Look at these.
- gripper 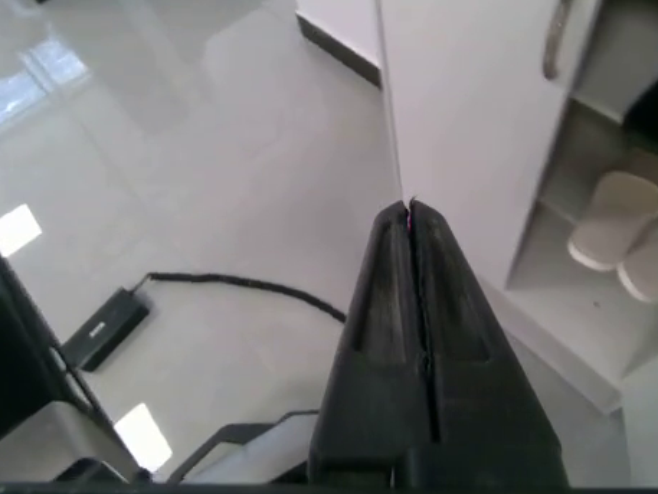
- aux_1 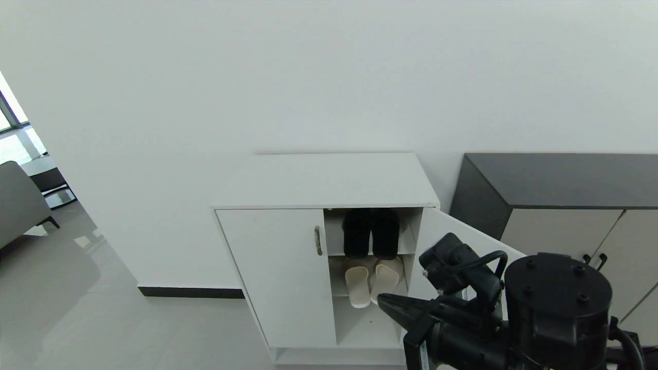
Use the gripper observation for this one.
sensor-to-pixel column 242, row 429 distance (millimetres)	980
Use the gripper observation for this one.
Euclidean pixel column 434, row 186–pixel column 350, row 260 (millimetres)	341
